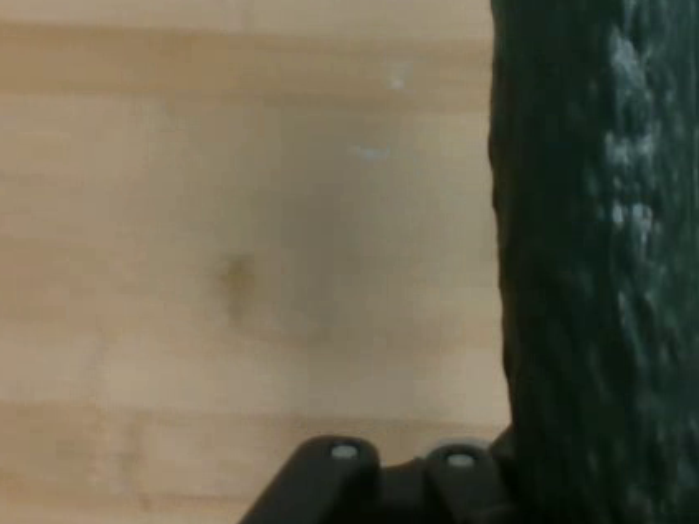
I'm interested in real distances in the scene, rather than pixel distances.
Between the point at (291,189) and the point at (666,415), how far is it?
0.198 m
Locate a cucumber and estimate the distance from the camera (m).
(618,214), 0.118 m
